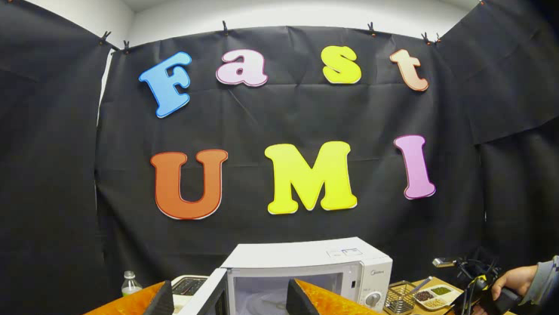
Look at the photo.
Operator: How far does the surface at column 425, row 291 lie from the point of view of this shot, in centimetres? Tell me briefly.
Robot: The surface at column 425, row 291 appears at a camera distance of 56.6 centimetres.
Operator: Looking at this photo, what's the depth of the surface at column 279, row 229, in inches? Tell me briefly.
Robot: The surface at column 279, row 229 is at a depth of 31.5 inches.
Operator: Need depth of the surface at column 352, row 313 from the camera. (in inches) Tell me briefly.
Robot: The distance from the camera to the surface at column 352, row 313 is 3.8 inches.
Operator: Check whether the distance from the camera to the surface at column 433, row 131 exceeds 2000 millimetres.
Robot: Nope.
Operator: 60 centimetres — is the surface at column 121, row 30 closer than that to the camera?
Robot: Nope.
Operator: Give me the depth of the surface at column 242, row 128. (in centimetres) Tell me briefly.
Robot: The z-distance from the camera to the surface at column 242, row 128 is 89.1 centimetres.
